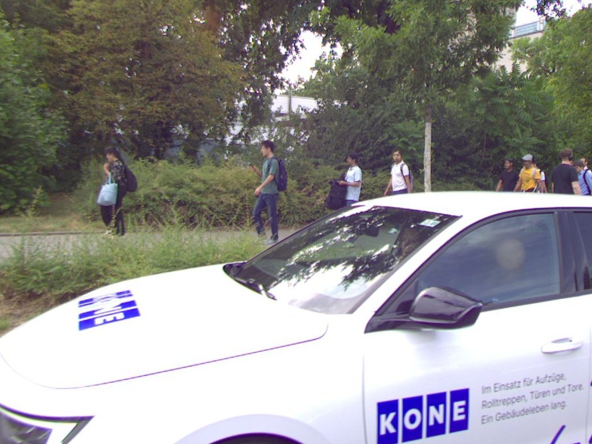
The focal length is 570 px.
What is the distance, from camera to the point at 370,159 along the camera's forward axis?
13618 mm

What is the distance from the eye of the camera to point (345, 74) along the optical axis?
15805 millimetres

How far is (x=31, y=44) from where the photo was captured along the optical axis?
673 inches

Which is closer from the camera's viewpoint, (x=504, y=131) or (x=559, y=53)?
(x=504, y=131)

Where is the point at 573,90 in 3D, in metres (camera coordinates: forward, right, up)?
(24.38, 12.59, 5.70)

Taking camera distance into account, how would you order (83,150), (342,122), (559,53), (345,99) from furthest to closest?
1. (559,53)
2. (83,150)
3. (345,99)
4. (342,122)

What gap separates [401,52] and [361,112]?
28.0 feet

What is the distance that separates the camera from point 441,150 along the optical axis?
577 inches

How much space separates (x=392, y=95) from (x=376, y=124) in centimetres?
645

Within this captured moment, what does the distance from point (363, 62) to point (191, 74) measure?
19.7 meters

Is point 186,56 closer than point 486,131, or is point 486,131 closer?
point 486,131

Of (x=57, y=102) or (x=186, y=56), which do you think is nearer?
(x=57, y=102)

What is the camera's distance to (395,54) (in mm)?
6179

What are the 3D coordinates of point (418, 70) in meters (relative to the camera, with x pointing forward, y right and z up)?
(6.46, 1.45, 1.71)

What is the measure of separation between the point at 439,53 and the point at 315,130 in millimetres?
7438

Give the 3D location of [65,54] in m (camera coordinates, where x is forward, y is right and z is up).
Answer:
(20.47, -8.12, 5.76)

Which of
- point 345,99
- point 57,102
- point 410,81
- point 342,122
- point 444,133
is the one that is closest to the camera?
point 410,81

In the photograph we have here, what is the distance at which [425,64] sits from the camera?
6.37 meters

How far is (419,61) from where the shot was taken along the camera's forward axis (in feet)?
20.8

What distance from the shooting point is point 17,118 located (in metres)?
13.4

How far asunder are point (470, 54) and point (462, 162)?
8.37 m

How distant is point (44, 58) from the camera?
22944mm

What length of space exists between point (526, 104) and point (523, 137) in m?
1.49
